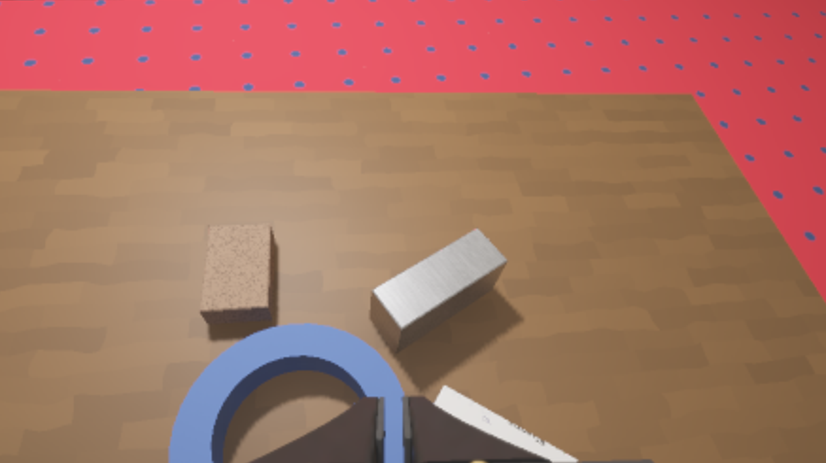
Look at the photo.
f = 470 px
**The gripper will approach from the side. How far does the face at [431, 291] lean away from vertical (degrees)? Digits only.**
89

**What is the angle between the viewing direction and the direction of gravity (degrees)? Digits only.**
36

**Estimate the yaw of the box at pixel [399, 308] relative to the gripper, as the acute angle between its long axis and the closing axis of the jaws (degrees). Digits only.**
35

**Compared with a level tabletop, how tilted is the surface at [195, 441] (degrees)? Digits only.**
0

